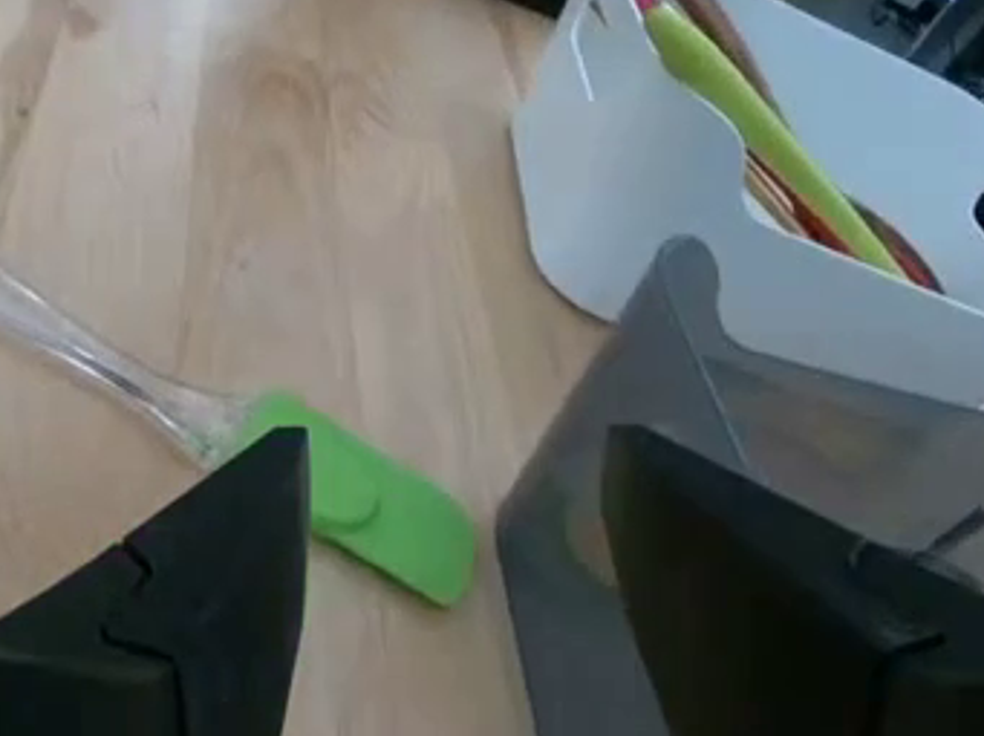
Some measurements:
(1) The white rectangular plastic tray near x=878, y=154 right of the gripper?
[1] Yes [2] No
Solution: [1] Yes
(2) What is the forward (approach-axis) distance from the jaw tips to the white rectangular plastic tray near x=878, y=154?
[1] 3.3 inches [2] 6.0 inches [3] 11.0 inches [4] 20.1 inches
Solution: [3] 11.0 inches
